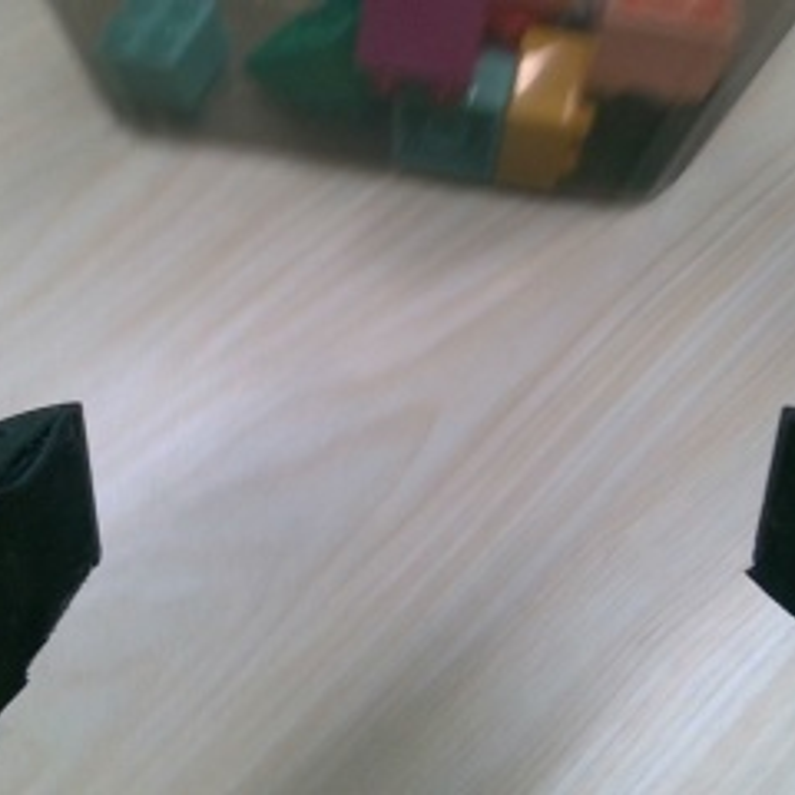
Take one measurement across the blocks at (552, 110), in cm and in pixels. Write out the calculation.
Physical size: about 2.3 cm
Opposite edges: (510, 102), (592, 118)
Size in the image = sqrt((592 - 510)^2 + (118 - 102)^2) = 84 px
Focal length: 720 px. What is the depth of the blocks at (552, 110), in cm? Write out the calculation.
Distance = focal length * physical size / size in the image = 720 * 2.3 / 84 = 19.7 cm
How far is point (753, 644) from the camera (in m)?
0.172
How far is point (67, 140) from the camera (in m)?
0.242
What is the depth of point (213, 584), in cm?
17.9
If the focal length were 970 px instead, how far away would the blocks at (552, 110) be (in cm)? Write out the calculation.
Distance = focal length * physical size / size in the image = 970 * 2.3 / 84 = 26.6 cm
